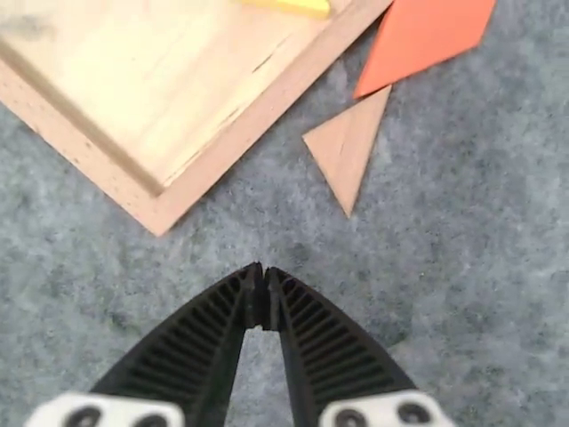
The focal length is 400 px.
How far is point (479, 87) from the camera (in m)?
0.153
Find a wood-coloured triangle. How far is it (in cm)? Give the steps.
Position in the image: (351, 147)
Edges: (308, 131), (371, 151)
Span in the image = √((371 − 308)² + (151 − 131)²) = 66 px
Actual span ≈ 2.4 cm
Depth = focal length × actual span / span in the image = 400 × 2.4 / 66 = 14.5 cm
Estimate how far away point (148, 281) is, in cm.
14.5
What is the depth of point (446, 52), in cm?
14.4
